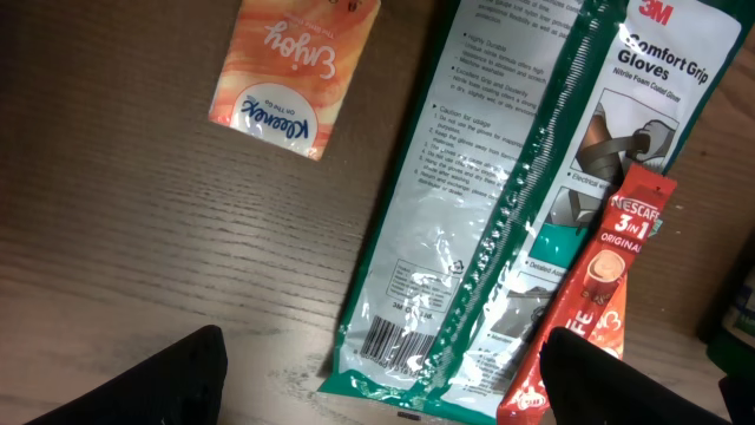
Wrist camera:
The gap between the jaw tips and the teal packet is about 119 millimetres.
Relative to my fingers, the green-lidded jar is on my right.
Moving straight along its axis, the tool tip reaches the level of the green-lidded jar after 122 millimetres.
